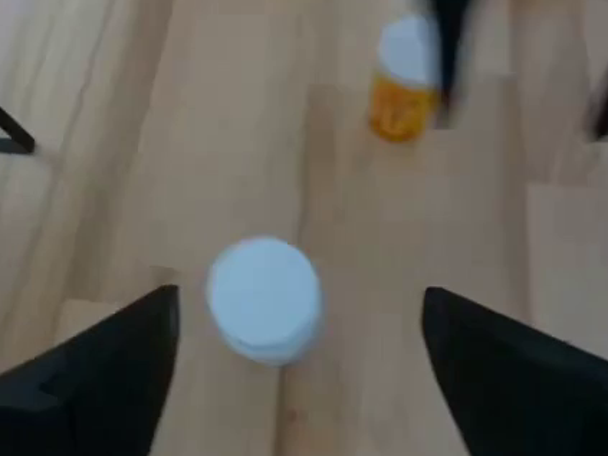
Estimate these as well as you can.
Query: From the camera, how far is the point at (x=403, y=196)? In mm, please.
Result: 299 millimetres
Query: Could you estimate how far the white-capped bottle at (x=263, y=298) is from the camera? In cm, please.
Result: 18.2 centimetres
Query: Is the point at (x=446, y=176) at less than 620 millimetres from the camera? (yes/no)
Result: yes
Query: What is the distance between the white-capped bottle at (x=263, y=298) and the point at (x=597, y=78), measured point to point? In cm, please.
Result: 29.2 centimetres
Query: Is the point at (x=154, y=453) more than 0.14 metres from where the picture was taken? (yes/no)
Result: yes
